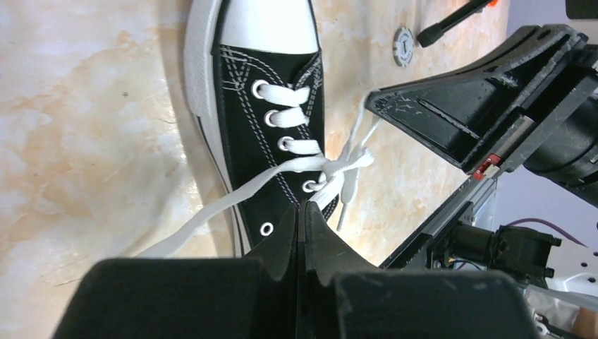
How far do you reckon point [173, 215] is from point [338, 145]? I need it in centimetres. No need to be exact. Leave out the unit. 15
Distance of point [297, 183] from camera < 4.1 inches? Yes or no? no
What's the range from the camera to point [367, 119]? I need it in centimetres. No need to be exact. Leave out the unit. 30
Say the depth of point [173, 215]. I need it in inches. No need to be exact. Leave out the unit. 7
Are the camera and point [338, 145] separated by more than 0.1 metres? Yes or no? yes
